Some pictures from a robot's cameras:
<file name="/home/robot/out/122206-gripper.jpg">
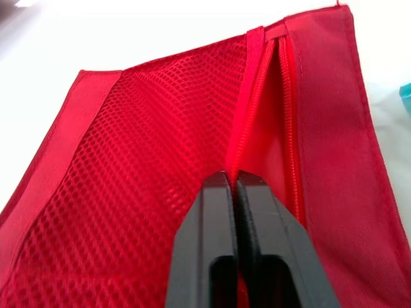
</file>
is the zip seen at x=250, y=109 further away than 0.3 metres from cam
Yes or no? no
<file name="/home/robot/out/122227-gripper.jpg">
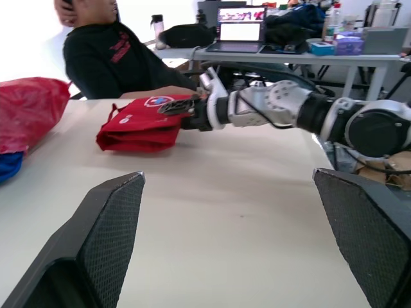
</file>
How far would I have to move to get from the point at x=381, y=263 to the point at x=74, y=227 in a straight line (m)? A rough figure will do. 0.08
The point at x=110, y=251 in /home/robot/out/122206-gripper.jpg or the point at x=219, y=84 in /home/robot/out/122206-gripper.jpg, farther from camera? point at x=219, y=84 in /home/robot/out/122206-gripper.jpg
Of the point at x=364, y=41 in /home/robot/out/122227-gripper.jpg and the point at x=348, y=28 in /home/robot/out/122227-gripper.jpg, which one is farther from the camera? point at x=348, y=28 in /home/robot/out/122227-gripper.jpg
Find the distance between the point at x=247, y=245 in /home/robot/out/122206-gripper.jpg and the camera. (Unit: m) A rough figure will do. 0.07
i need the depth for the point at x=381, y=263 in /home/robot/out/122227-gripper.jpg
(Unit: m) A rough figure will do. 0.07
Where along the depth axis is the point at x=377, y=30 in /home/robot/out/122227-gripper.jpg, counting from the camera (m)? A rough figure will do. 1.25
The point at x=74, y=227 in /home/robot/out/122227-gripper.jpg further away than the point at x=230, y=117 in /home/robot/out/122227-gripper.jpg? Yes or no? no
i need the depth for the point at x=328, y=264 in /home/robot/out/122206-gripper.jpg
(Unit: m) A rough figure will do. 0.08
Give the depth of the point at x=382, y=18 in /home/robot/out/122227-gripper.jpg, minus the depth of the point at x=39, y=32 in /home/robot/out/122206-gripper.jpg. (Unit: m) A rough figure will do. 1.03
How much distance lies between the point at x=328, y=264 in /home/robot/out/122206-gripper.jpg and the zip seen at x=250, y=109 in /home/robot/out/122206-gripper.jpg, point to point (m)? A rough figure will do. 0.07
